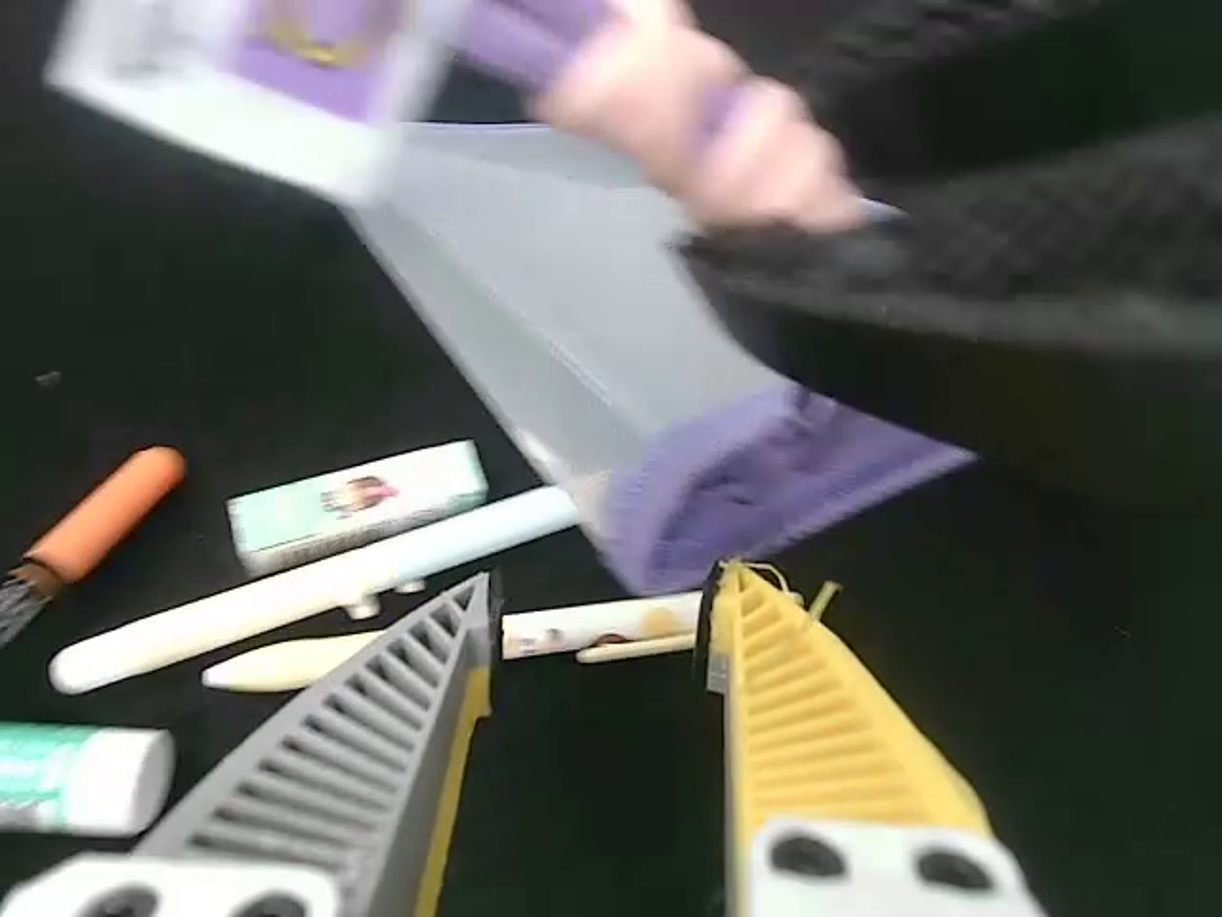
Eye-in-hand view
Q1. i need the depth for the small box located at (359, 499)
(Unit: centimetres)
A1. 22.6 cm

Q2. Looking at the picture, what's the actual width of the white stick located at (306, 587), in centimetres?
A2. 1.2 cm

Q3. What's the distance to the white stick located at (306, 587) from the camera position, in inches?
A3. 8.3 in

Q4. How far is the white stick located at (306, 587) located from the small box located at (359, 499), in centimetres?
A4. 2.7 cm

